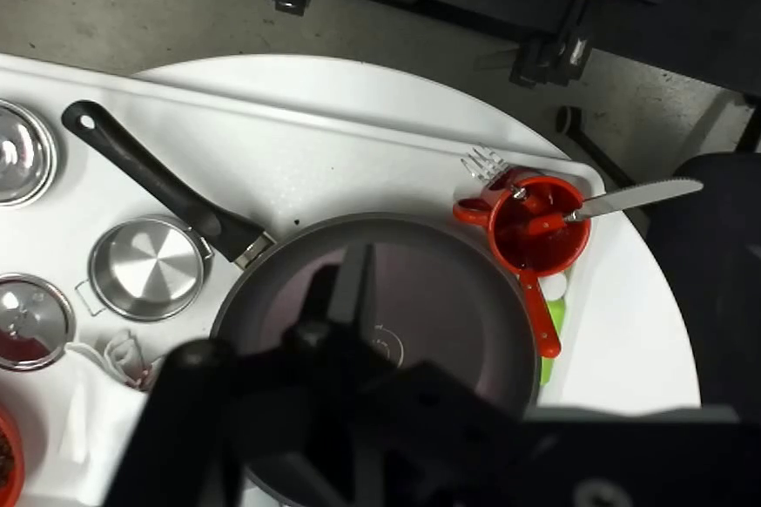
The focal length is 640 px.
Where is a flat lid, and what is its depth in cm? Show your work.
Position in the image: (19, 321)
Opposite edges: (15, 274), (23, 371)
Size in pixels = √((23 - 15)² + (371 - 274)²) = 97 px
True size ≈ 9.3 cm
Distance = focal length · true size / size in pixels = 640 · 9.3 / 97 = 61.4 cm
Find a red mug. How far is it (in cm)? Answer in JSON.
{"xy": [538, 225], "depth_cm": 57.5}
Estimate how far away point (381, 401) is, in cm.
9.1
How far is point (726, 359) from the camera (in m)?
0.850
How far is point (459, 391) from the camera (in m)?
0.093
